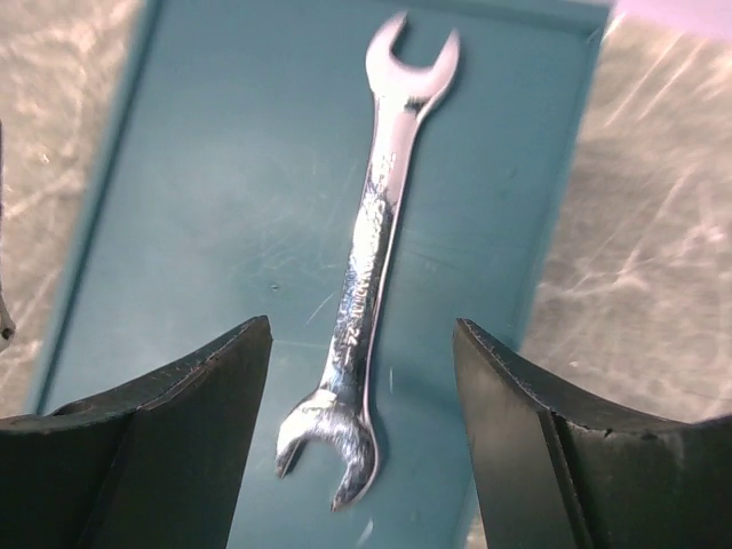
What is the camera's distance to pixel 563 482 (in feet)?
0.202

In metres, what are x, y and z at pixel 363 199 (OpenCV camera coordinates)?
(-0.006, -0.033, 0.208)

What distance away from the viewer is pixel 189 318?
0.223 m

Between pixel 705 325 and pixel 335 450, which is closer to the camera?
pixel 335 450

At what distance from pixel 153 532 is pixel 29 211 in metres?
0.471

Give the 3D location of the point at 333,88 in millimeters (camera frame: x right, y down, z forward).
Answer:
(-20, -89, 217)

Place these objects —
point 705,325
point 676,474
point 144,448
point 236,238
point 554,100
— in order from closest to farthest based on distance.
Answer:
point 676,474 → point 144,448 → point 554,100 → point 236,238 → point 705,325

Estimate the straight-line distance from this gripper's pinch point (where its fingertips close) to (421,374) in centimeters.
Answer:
6.5

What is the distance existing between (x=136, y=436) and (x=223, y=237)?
0.538ft

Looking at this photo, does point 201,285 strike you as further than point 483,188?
Yes

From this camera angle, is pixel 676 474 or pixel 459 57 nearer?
pixel 676 474

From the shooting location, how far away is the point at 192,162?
228mm

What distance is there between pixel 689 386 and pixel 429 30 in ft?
1.014

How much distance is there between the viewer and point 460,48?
207 mm

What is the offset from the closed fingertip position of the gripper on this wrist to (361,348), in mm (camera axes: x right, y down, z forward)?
(-1, 16, 56)

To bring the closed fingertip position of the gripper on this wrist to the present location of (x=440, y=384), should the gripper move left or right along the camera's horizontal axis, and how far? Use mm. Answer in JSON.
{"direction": "right", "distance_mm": 35}

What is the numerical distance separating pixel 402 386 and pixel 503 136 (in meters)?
0.121

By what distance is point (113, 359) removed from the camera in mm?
228

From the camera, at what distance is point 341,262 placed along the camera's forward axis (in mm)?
212

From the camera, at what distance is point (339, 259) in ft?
0.695

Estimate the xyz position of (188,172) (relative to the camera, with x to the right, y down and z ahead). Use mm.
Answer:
(-95, -51, 228)

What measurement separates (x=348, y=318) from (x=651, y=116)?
300mm

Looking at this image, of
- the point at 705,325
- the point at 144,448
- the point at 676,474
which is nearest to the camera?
the point at 676,474

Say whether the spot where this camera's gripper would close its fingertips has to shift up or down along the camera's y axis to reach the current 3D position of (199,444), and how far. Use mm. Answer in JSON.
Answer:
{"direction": "down", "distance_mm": 17}

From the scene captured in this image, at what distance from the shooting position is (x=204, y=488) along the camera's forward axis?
0.311 feet

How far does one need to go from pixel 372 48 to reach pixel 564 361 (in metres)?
0.263

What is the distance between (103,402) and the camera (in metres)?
0.080
